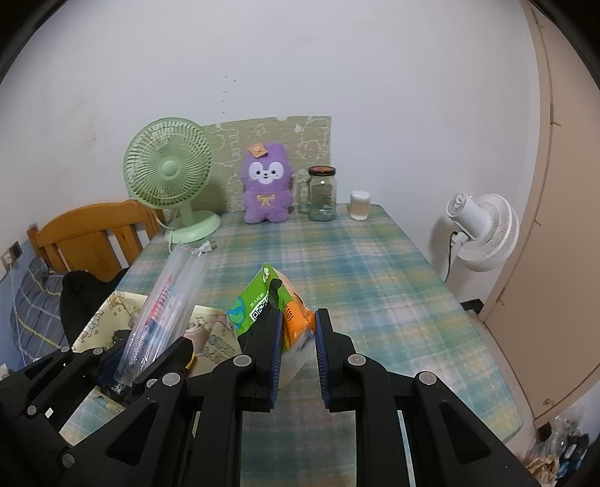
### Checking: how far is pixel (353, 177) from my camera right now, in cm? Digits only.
68

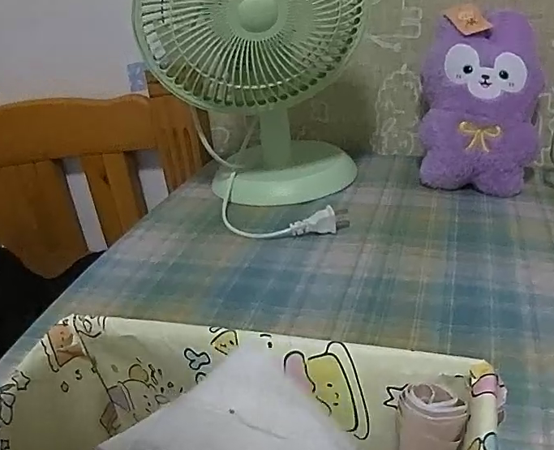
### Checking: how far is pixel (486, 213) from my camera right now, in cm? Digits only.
48

